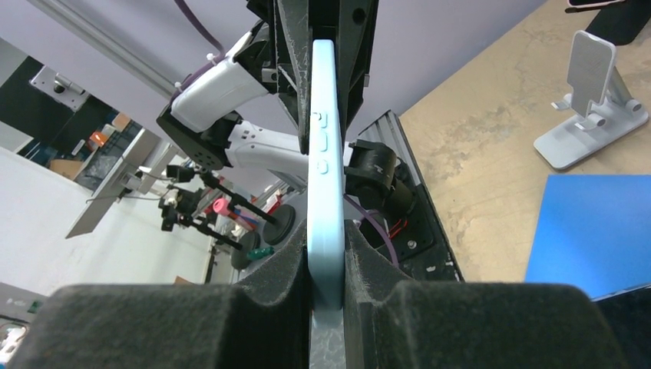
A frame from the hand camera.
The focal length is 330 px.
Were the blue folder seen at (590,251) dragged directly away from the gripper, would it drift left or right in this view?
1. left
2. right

2. right

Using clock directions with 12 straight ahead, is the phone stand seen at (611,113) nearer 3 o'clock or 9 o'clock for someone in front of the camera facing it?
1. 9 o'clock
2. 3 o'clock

1. 9 o'clock

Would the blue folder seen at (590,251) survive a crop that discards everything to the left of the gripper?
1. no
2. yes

2. yes

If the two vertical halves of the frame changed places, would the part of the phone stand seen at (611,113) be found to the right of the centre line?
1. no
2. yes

1. no

